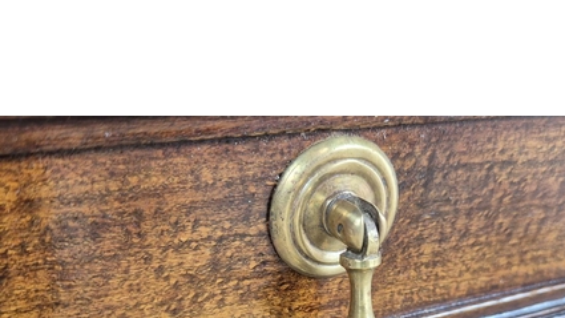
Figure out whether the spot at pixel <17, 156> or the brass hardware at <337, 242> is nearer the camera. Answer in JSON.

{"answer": "spot at pixel <17, 156>"}

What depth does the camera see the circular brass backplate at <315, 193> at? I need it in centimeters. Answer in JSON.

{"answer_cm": 27.5}

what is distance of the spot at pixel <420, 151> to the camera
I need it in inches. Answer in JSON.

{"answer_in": 11.3}

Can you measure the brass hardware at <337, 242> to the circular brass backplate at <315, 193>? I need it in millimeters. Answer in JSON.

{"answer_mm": 16}

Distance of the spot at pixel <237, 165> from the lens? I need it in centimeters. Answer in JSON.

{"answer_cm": 26.4}

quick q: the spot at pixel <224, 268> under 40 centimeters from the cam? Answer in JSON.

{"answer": true}

